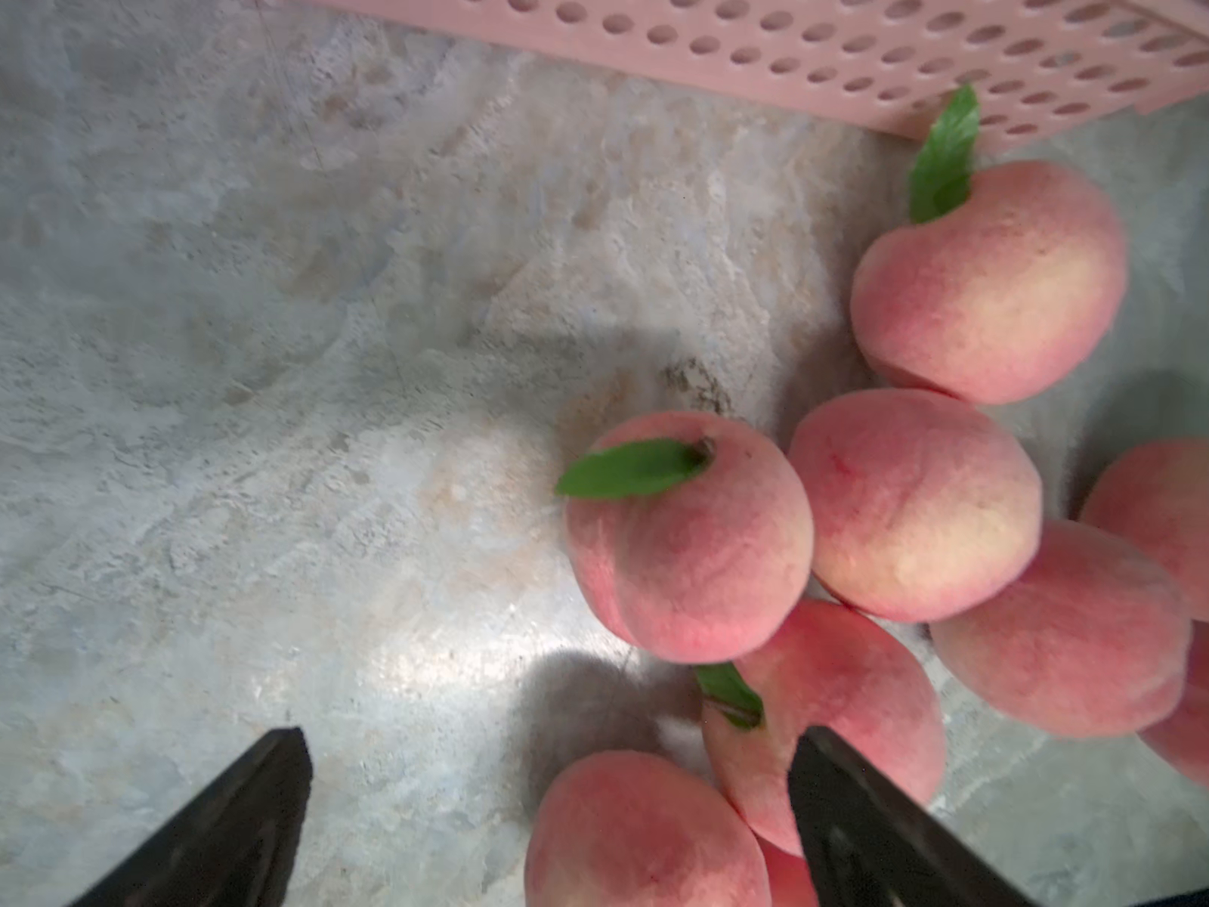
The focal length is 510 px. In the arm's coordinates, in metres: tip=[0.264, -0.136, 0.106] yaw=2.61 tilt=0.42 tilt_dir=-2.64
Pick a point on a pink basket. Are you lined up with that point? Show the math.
Pink basket: pixel (858, 61)
Going straight down, the gripper lands at: (488, 573)
Error right in the picture ≈ 0.117 m
Error up in the picture ≈ 0.159 m
Picture right, in the arm's axes = (cos(yaw), sin(yaw)) = (cos(2.61), sin(2.61)) = (-0.862, 0.507)
Picture up, in the arm's axes = (-sin(yaw), cos(yaw)) = (-0.507, -0.862)
Move = error right × picture right + error up × picture up = 0.117 × (-0.862, 0.507) + 0.159 × (-0.507, -0.862) = (-0.181, -0.078) m
Target = tip + move = (0.264, -0.136) + (-0.181, -0.078) = (0.083, -0.214) m
Distance to move = √((-0.181)² + (-0.078)²) = 0.197 m
Lined up (within 0.02 m)? 0.197 ≥ 0.02, so no
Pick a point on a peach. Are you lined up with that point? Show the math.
Peach: pixel (989, 291)
Going straight down, the gripper lands at: (488, 573)
Error right in the picture ≈ 0.147 m
Error up in the picture ≈ 0.090 m
Picture right, in the arm's axes = (cos(yaw), sin(yaw)) = (cos(2.61), sin(2.61)) = (-0.862, 0.507)
Picture up, in the arm's axes = (-sin(yaw), cos(yaw)) = (-0.507, -0.862)
Move = error right × picture right + error up × picture up = 0.147 × (-0.862, 0.507) + 0.090 × (-0.507, -0.862) = (-0.172, -0.003) m
Target = tip + move = (0.264, -0.136) + (-0.172, -0.003) = (0.092, -0.139) m
Distance to move = √((-0.172)² + (-0.003)²) = 0.172 m
Lined up (within 0.02 m)? 0.172 ≥ 0.02, so no
